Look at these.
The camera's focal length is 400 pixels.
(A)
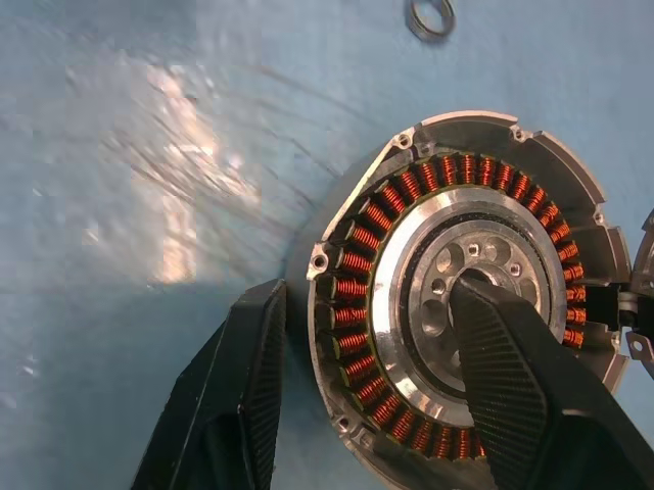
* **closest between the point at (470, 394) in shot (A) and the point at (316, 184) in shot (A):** point at (470, 394) in shot (A)
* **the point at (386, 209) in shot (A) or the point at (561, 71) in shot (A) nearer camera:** point at (386, 209) in shot (A)
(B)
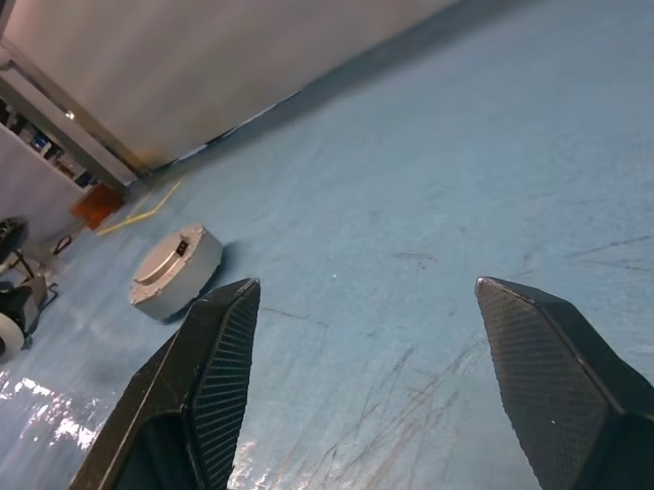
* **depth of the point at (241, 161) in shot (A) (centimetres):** 11.1
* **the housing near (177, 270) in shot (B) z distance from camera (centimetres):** 32.9
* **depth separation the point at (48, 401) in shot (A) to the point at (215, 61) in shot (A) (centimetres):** 2.4
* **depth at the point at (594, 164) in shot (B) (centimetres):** 19.2
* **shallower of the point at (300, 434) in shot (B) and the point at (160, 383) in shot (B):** point at (160, 383) in shot (B)
